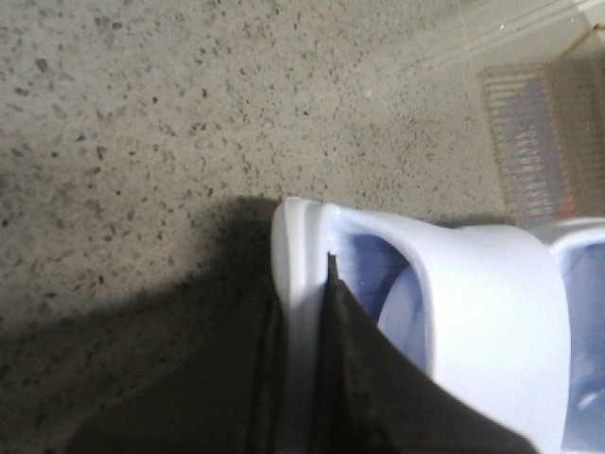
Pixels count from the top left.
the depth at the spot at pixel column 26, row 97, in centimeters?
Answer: I'd say 10.5 cm.
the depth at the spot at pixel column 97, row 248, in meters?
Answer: About 0.110 m from the camera.
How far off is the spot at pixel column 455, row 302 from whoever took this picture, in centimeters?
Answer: It's 14.8 cm away.
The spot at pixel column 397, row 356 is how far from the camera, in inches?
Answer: Close to 3.3 in.
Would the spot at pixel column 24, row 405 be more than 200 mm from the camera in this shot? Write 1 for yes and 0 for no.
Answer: 0
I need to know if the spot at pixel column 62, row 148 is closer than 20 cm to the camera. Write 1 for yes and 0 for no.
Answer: 1
